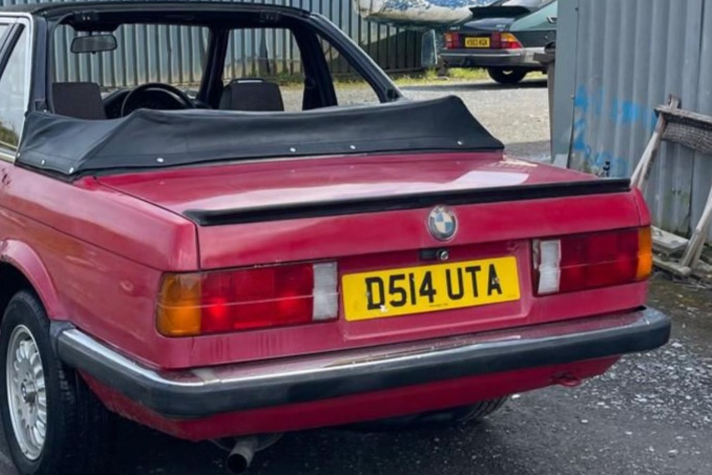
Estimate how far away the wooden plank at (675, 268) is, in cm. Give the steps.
Edge pixels: (653, 259), (690, 274)
Actual size: about 22.3 cm
Apparent size = sqrt((690 - 653)^2 + (274 - 259)^2) = 40 px
Focal length: about 1120 px
Depth = focal length * actual size / apparent size = 1120 * 22.3 / 40 = 624.4 cm
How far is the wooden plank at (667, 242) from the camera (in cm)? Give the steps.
Edge pixels: (651, 228), (688, 242)
Actual size: about 22.8 cm
Apparent size = sqrt((688 - 651)^2 + (242 - 228)^2) = 40 px
Depth = focal length * actual size / apparent size = 1120 * 22.8 / 40 = 638.4 cm
